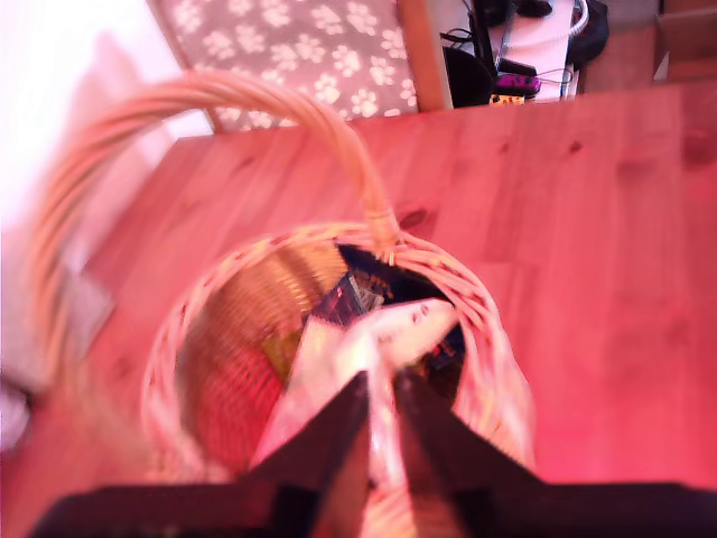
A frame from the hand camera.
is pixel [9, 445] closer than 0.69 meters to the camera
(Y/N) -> Y
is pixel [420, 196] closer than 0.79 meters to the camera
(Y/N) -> Y
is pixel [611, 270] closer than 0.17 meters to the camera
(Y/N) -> N
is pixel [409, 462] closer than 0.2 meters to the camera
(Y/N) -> Y
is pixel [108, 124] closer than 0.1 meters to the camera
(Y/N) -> N
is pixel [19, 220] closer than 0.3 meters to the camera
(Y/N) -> N
